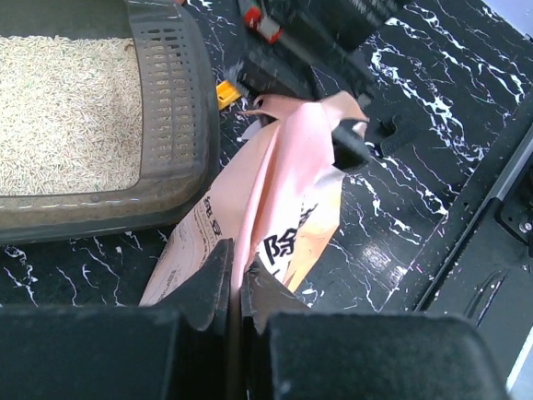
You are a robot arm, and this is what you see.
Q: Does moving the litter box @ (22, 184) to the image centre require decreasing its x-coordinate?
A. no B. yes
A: A. no
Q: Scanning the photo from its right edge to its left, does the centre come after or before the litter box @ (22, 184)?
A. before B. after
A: A. before
